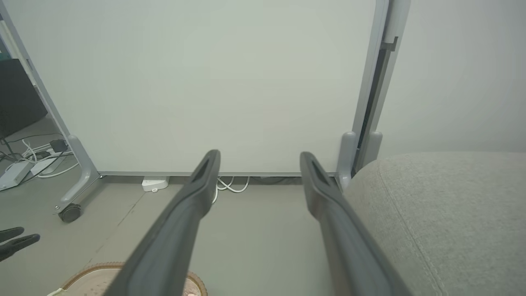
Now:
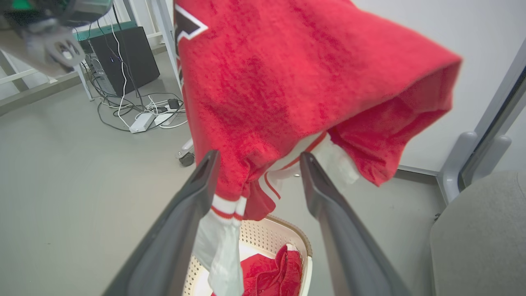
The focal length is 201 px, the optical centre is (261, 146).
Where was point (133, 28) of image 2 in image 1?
[6, 60]
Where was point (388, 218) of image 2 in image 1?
[300, 228]
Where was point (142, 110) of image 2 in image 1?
[17, 159]
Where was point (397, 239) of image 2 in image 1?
[310, 248]
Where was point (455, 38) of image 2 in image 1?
[315, 51]
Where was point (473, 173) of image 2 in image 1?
[362, 167]
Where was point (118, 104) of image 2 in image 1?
out of view
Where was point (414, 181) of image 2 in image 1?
hidden
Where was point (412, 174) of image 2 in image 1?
hidden
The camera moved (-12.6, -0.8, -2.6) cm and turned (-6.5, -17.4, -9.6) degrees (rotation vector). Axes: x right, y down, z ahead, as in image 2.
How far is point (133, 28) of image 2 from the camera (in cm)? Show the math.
Match in image 1: (6, 60)
Lens distortion: too large to triangulate
Depth ≈ 166.9 cm
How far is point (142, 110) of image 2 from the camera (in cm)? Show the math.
Match in image 1: (17, 159)
Lens distortion: too large to triangulate
Depth ≈ 136.5 cm
